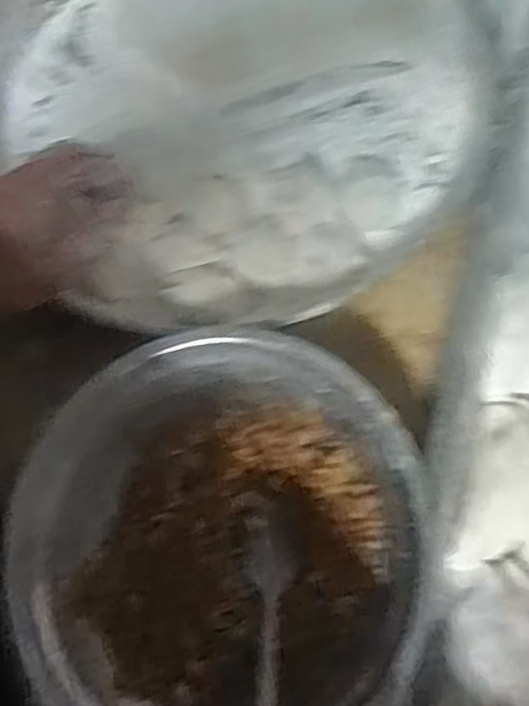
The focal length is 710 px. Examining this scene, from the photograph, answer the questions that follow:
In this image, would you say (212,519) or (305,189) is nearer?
(212,519)

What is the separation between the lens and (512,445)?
16.85 inches

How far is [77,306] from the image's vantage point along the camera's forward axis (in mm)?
460

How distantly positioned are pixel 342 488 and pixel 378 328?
0.353 feet

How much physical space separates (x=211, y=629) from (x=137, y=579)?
0.173 feet

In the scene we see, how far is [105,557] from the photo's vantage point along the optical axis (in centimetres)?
45.3

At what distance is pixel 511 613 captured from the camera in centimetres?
41.0

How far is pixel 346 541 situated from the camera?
1.435 feet

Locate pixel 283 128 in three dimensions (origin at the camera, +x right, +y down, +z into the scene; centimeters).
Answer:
(1.4, -17.2, 52.3)

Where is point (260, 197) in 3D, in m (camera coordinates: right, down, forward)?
(-0.003, -0.111, 0.493)

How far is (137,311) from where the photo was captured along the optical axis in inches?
19.64

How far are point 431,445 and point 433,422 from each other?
13mm

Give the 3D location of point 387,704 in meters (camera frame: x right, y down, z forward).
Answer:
(0.061, 0.167, 0.379)

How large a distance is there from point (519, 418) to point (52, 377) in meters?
0.321

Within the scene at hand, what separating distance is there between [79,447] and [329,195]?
0.228 meters

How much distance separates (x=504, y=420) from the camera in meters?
0.441

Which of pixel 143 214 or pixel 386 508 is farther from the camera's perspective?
pixel 143 214

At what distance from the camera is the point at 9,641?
15.90 inches

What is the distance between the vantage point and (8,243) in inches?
16.61

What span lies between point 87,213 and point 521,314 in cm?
27.5
